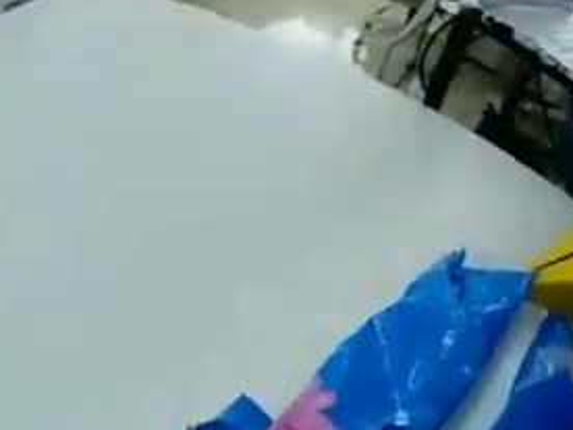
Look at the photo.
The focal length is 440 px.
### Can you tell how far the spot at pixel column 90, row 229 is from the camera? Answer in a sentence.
The spot at pixel column 90, row 229 sits about 30.5 centimeters away.

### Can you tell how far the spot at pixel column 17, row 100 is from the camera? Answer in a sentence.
The spot at pixel column 17, row 100 sits about 43.3 centimeters away.

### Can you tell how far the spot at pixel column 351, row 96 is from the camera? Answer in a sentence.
The spot at pixel column 351, row 96 sits about 45.7 centimeters away.

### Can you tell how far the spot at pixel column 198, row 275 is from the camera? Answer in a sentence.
The spot at pixel column 198, row 275 sits about 28.3 centimeters away.

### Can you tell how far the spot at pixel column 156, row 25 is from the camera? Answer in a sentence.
The spot at pixel column 156, row 25 sits about 56.5 centimeters away.

